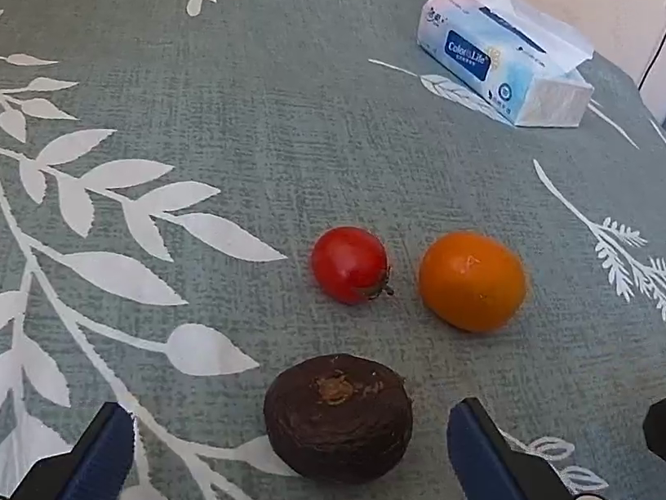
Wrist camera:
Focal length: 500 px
[request] In this gripper camera view, is the red tomato at (348,265) narrow enough to fit between fingers that open to 5 centimeters? Return a boolean.
[reply] True
[request] Which way should someone move the orange fruit at (471,279) so it appears centred left-to-right in the photo, with the camera unchanged?
[reply] left
[request] Which direction, right or left, would a robot push the orange fruit at (471,279) to get it to the red tomato at (348,265)?
[reply] left
